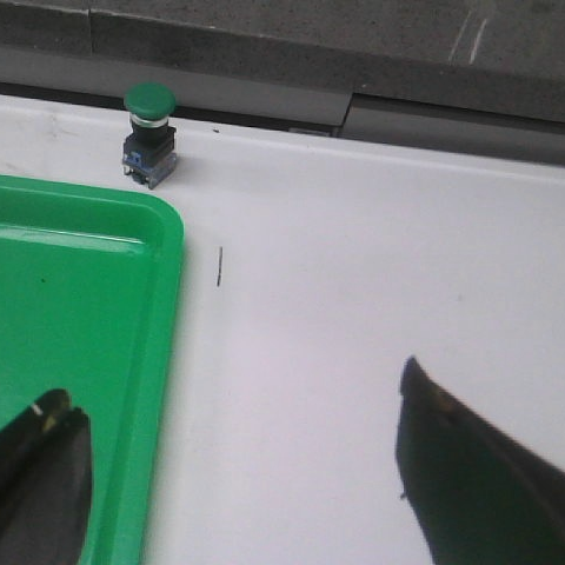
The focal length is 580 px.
- the green button est. width: 4 centimetres
